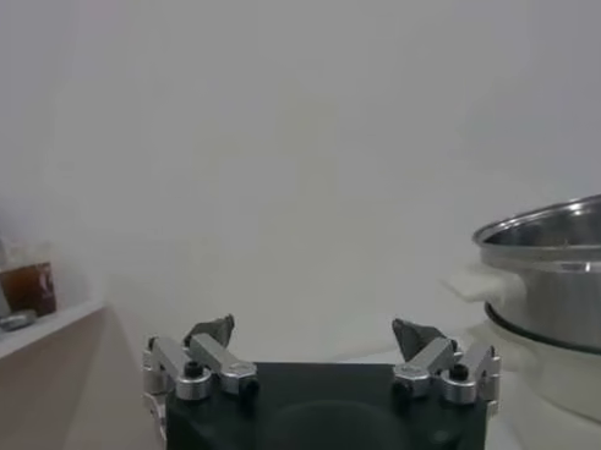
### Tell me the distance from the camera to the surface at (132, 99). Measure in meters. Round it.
0.70 m

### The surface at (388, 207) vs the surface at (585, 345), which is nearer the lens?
the surface at (585, 345)

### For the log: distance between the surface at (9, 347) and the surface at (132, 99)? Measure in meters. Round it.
0.43 m

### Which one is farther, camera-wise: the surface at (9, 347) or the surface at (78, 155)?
the surface at (78, 155)

